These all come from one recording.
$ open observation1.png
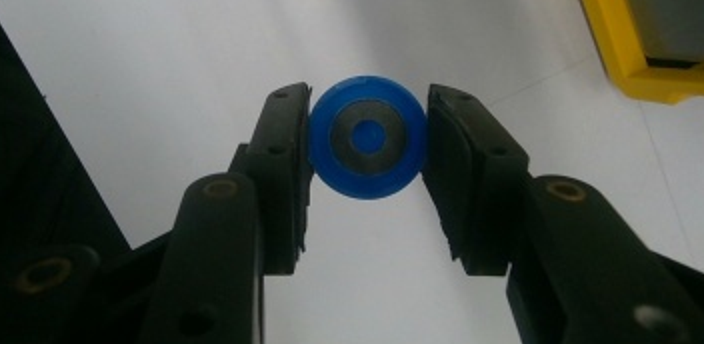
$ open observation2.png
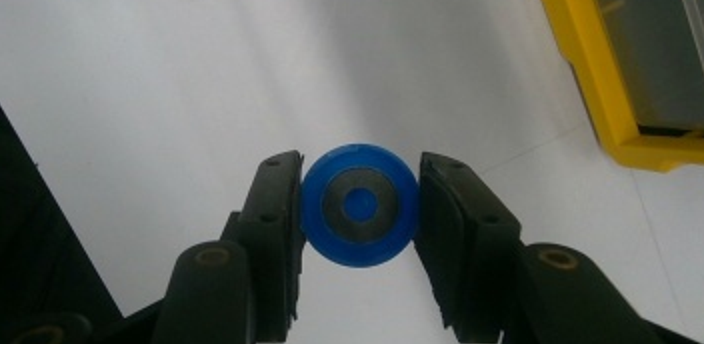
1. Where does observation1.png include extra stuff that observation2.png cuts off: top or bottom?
Bottom.
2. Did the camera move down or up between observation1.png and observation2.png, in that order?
Up.
